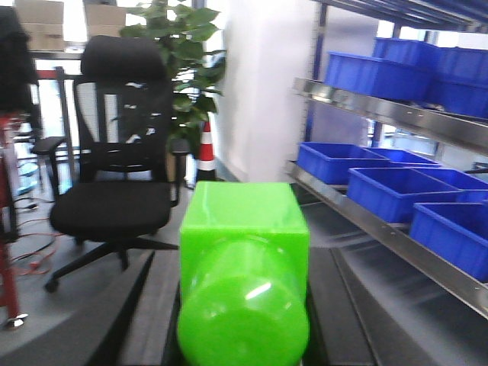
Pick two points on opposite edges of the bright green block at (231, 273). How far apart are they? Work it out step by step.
Actual size ≈ 2.9 cm
Opposite edges: (180, 273), (307, 274)
Size in pixels = sqrt((307 - 180)^2 + (274 - 273)^2) = 127 px
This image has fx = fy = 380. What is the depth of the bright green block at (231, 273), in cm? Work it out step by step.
Distance = focal length * actual size / size in pixels = 380 * 2.9 / 127 = 8.7 cm
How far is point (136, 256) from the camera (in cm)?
193.0
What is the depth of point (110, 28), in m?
2.33
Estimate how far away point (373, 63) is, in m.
1.67
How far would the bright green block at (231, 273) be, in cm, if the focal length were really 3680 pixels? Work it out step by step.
Distance = focal length * actual size / size in pixels = 3680 * 2.9 / 127 = 84.0 cm
